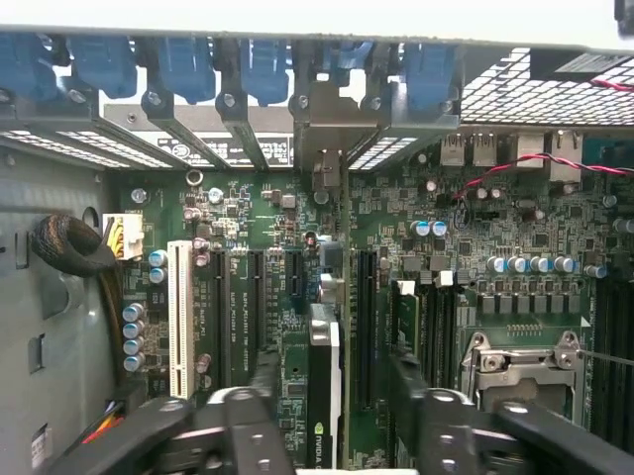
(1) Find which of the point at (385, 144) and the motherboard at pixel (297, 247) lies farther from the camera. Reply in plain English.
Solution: Seen from the camera, of the point at (385, 144) and the motherboard at pixel (297, 247) the further one is the motherboard at pixel (297, 247).
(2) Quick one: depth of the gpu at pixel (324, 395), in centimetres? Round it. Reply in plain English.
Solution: The gpu at pixel (324, 395) sits 15 centimetres from the camera.
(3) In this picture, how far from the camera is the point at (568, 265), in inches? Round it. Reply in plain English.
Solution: Relative to the camera, the point at (568, 265) sits at a depth of 9 inches.
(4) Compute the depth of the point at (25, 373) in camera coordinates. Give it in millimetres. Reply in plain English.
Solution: The distance from the camera to the point at (25, 373) is 150 millimetres.
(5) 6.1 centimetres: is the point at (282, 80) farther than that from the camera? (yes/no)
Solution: Yes
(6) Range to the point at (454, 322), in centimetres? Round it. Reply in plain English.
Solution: The camera is separated from the point at (454, 322) by 22 centimetres.
